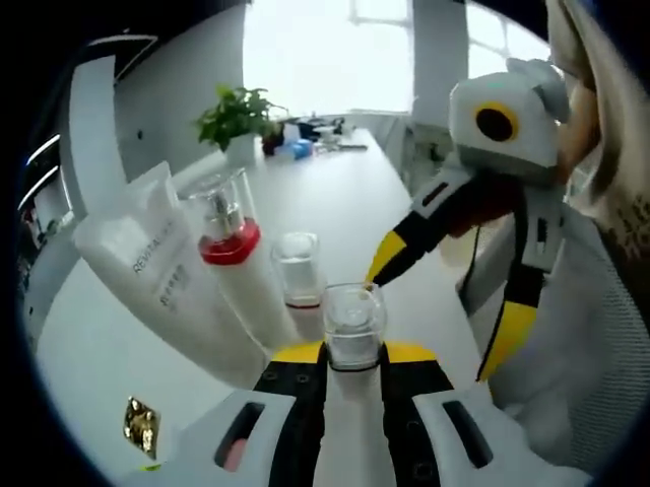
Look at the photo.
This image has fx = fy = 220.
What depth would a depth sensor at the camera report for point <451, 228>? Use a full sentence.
Along the camera's viewing axis, point <451, 228> is 149 millimetres out.
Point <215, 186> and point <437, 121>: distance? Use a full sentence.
Point <215, 186> and point <437, 121> are 2371 millimetres apart.
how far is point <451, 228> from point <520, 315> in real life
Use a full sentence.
As the crow flies, point <520, 315> to point <451, 228> is 84 millimetres.
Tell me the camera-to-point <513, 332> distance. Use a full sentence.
Along the camera's viewing axis, point <513, 332> is 84 millimetres out.
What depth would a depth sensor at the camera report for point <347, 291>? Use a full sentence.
The depth of point <347, 291> is 99 millimetres.
